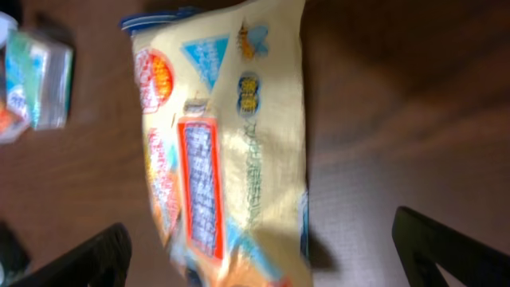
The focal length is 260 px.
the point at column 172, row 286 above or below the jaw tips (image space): Below
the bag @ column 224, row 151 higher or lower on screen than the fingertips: Higher
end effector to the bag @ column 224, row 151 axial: 2.3 inches
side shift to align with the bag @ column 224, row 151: Left by 0.6 inches
